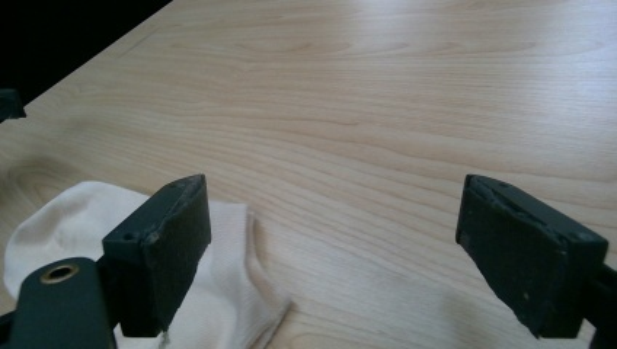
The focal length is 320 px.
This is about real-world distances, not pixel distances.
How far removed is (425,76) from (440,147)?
0.069m

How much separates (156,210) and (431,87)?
0.190m

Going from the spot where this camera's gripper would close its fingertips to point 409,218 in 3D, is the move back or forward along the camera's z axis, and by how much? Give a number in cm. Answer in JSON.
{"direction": "forward", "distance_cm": 4.0}

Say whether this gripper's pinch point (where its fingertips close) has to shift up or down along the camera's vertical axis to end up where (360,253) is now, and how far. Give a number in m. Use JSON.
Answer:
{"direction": "down", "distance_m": 0.031}

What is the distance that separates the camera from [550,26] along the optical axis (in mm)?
214

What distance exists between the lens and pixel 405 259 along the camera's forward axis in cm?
14.0

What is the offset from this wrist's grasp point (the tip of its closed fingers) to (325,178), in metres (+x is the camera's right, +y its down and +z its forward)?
(0.001, -0.004, 0.072)

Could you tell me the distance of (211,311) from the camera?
0.147 metres

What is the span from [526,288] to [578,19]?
232mm

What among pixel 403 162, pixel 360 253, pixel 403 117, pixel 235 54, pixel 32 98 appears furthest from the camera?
pixel 32 98

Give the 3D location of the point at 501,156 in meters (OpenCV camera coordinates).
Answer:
(0.098, -0.009, 0.160)

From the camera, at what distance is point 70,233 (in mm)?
202

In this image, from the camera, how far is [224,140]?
23.8 cm

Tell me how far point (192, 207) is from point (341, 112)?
0.154 metres

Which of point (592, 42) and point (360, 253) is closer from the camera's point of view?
point (360, 253)

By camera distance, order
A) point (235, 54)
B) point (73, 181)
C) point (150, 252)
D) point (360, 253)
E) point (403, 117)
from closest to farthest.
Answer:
point (150, 252) → point (360, 253) → point (403, 117) → point (73, 181) → point (235, 54)

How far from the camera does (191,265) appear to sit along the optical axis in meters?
0.083

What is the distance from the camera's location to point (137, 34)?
49.1 cm

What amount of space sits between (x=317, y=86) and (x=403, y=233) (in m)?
0.144

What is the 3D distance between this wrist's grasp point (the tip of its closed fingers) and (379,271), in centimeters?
5.2

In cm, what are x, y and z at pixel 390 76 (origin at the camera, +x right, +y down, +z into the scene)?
(6.0, -7.1, 22.9)

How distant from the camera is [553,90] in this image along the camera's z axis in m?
0.177

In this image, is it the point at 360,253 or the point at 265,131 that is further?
the point at 265,131

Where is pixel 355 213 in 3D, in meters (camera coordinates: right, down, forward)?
(0.025, 0.020, 0.163)

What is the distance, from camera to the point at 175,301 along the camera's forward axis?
74mm

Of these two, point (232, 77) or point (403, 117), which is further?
point (232, 77)

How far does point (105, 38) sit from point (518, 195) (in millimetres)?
652
